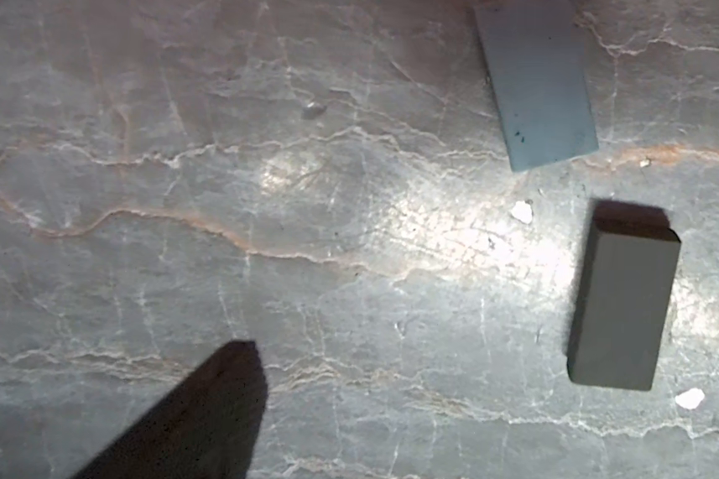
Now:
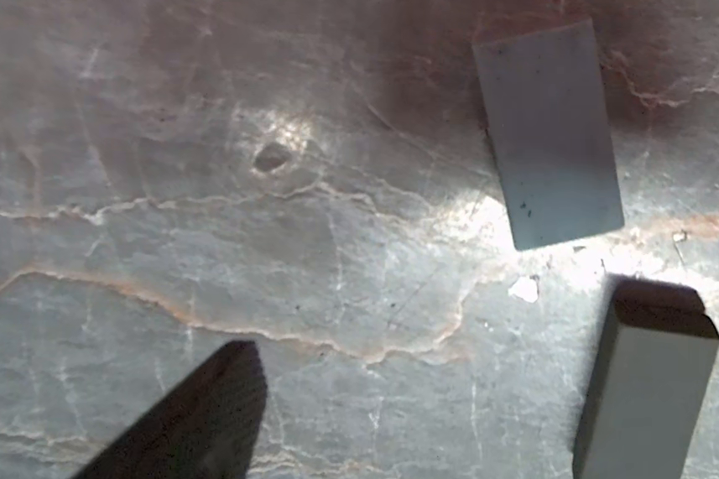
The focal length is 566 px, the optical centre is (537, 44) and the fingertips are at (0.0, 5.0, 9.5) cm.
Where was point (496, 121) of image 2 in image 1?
[494, 66]
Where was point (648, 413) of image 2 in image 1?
[626, 309]
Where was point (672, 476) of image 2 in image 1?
[649, 364]
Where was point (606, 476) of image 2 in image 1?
[594, 366]
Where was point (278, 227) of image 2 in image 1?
[320, 166]
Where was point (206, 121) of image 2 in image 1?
[264, 79]
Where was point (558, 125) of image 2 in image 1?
[544, 67]
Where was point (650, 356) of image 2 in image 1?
[624, 258]
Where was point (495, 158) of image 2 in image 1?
[495, 99]
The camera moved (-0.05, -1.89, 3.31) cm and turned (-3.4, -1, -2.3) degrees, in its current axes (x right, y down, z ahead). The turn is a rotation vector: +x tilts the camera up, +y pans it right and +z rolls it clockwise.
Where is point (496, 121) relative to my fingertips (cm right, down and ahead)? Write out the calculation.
Same point in image 1: (494, 66)
Lens distortion: small
Corrected for the turn = (494, 66) rotated by (3.4, 1, 2.3) degrees = (504, 31)
Parallax in y = 31 − 121 = -90 px
Pixels from centre = 31 − 44 = -13 px
Depth = (focal length × move down − pixels from centre × move ahead) / parallax = (566 × (-1.89) − (-13) × 3.31) / (-90) = (-1069.74 − (-43.03)) / (-90) = -1026.71 / (-90) = 11.4 cm
Right of the camera ≈ -0.8 cm
Down from the camera ≈ 1.4 cm
Offset = (right, down, depth) − fingertips = (-0.8, 1.4, 11.4) − (0.0, 5.0, 9.5) = (-0.8, -3.6, 1.9) cm
Between the fingers? no
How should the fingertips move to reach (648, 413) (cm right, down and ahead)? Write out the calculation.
Same point in image 1: (626, 309)
Lens distortion: small
Corrected for the turn = (626, 309) rotated by (3.4, 1, 2.3) degrees = (624, 273)
Parallax in y = 273 − 413 = -140 px
Pixels from centre = 273 − 44 = 229 px
Depth = (focal length × move down − pixels from centre × move ahead) / parallax = (566 × (-1.89) − 229 × 3.31) / (-140) = (-1069.74 − 757.99) / (-140) = -1827.73 / (-140) = 13.1 cm
Right of the camera ≈ 2.6 cm
Down from the camera ≈ 8.0 cm
Offset = (right, down, depth) − fingertips = (2.6, 8.0, 13.1) − (0.0, 5.0, 9.5) = (2.6, 3.0, 3.6) cm
Between the fingers? no
